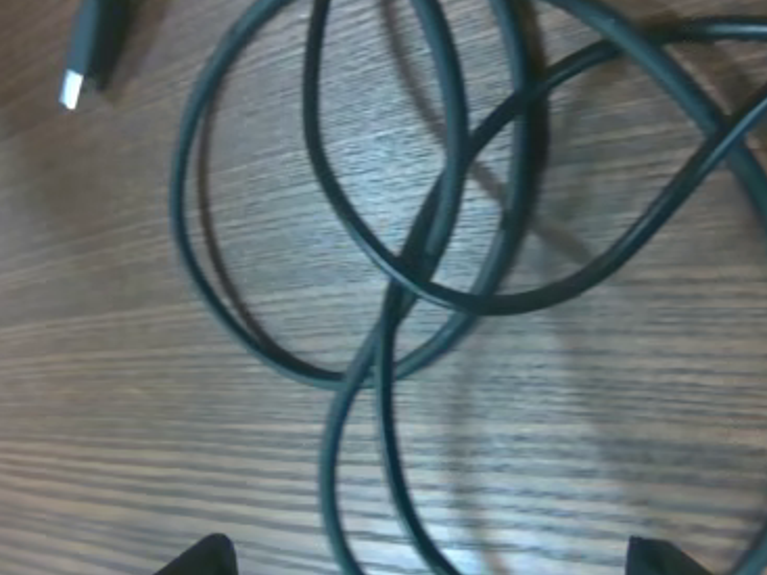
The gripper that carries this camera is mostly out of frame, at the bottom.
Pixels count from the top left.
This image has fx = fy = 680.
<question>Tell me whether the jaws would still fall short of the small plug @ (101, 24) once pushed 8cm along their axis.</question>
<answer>yes</answer>
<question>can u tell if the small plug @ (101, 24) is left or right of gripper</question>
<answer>left</answer>
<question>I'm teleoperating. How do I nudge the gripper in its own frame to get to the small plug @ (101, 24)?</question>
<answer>left 9.2cm, up 6.9cm and forward 12.5cm</answer>
